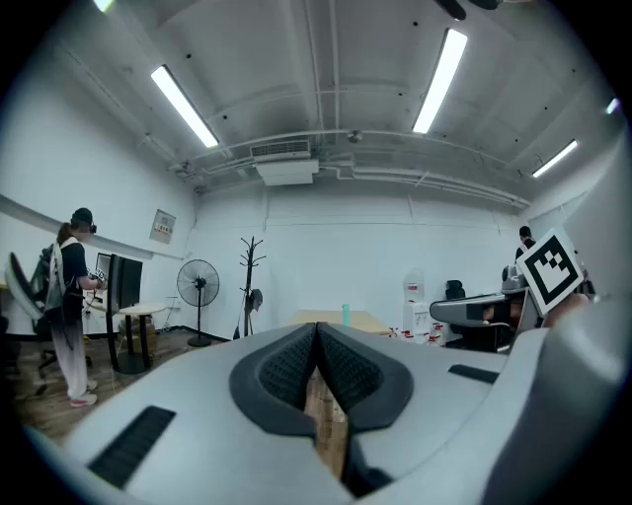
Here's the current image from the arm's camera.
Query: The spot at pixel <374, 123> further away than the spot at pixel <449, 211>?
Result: no
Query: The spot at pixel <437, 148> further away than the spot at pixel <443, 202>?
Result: no
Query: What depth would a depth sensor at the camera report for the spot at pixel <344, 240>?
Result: 270cm
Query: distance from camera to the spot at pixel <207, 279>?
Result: 249cm
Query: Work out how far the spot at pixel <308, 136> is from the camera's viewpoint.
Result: 227cm
